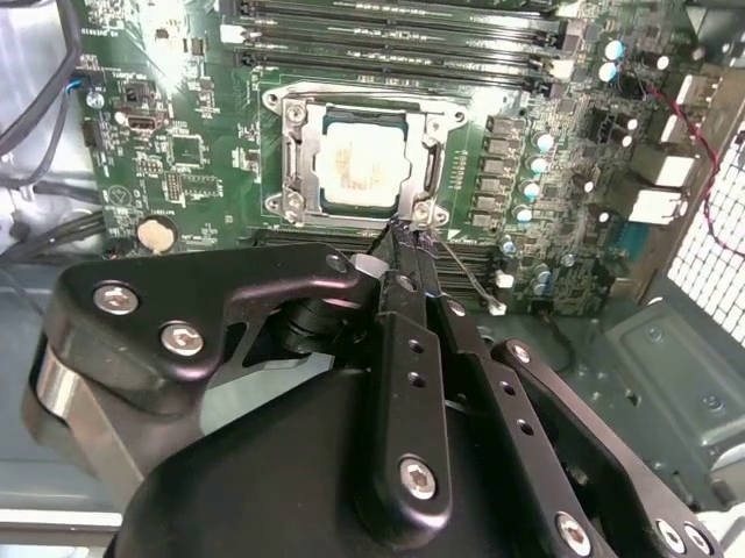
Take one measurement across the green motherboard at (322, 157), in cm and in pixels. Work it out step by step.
True size ≈ 29.1 cm
Endpoints: (92, 157), (667, 157)
Size in the image = 667 - 92 = 575 px
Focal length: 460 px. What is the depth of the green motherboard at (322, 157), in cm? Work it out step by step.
Distance = focal length · true size / size in the image = 460 · 29.1 / 575 = 23.3 cm
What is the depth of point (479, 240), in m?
0.270
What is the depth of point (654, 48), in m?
0.217
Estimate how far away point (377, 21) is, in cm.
20.8
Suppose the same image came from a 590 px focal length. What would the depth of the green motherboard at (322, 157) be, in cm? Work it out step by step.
Distance = focal length · true size / size in the image = 590 · 29.1 / 575 = 29.9 cm
